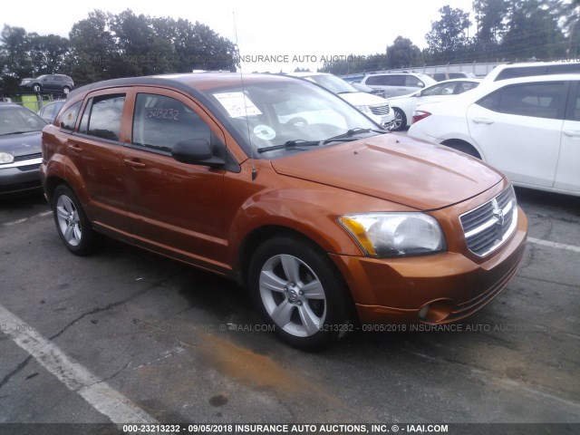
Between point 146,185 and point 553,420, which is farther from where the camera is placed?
point 146,185

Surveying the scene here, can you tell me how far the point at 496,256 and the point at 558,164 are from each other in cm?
310

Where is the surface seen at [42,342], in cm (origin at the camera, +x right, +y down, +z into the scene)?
(-176, 88, 340)

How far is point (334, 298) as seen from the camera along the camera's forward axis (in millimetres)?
2775

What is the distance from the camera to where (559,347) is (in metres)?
3.01

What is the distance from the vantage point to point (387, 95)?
1739 centimetres

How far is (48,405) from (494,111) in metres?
5.58

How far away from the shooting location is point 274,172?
307cm

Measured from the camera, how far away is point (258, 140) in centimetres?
336

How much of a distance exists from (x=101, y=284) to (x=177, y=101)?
184 cm

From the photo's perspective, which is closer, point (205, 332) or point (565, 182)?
point (205, 332)

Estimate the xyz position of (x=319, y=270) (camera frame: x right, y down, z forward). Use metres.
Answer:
(0.17, 0.31, 2.79)

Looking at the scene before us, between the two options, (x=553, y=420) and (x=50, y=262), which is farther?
(x=50, y=262)

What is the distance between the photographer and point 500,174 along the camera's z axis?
346 centimetres

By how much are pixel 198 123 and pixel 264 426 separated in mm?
2110

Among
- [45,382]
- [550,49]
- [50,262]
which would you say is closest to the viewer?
[45,382]

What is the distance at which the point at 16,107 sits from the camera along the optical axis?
865 cm

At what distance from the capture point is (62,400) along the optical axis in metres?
2.76

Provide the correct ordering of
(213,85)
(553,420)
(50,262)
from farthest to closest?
(50,262), (213,85), (553,420)

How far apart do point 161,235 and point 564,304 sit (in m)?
3.10

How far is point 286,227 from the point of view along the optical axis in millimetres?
2936

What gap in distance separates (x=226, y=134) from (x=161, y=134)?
2.41 ft

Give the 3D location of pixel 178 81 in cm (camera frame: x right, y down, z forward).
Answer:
(-87, -107, 374)
